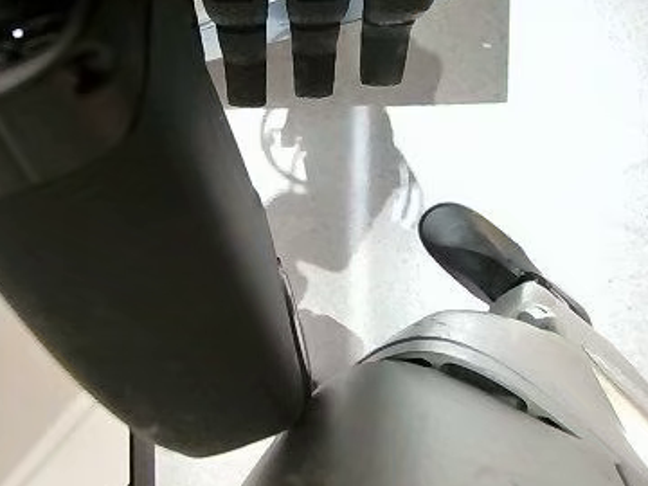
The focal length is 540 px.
straight-line distance the point at (566, 9) to the point at (326, 166) (mm): 313
depth to the point at (566, 9) (mm): 600
the point at (89, 65) depth (from camera) (mm): 47
the point at (440, 441) camera depth (mm): 101
the point at (206, 405) distance to camera (mm): 79
